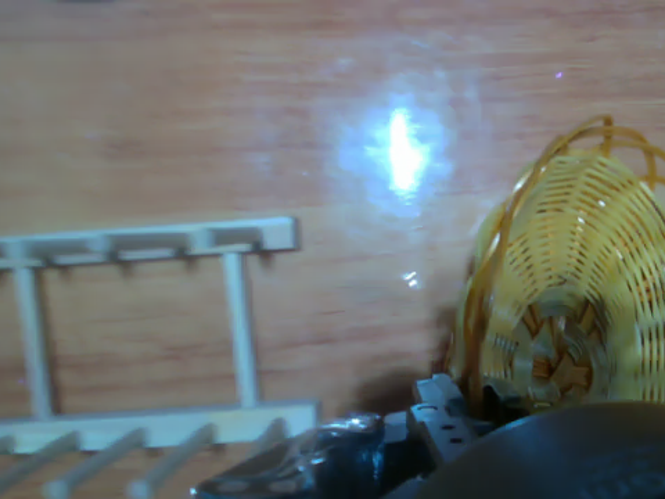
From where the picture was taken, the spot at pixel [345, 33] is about 381 mm away.
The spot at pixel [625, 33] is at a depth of 364 mm.
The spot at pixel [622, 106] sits 361 mm from the camera.
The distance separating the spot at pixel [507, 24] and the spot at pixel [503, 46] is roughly 15 mm.
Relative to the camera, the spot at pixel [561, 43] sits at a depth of 368 mm.
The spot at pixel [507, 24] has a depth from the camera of 374 mm.
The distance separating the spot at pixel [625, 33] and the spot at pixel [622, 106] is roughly 43 mm.
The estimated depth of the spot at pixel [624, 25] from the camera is 365 mm.
